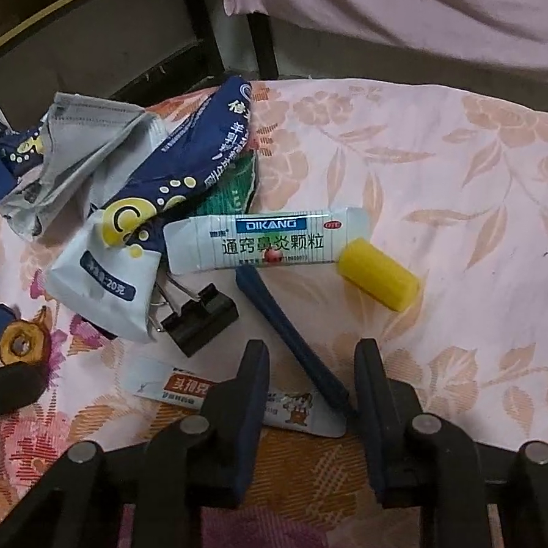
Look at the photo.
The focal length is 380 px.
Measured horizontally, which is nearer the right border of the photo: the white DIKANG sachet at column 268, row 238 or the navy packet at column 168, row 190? The white DIKANG sachet
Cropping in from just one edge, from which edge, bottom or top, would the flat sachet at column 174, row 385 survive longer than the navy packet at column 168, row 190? Top
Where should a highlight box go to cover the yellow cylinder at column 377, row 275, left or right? Right
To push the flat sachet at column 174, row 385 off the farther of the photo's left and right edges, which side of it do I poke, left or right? Left
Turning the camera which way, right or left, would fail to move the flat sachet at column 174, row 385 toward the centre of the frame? Right
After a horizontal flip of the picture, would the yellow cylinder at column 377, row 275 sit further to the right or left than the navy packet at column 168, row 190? Left
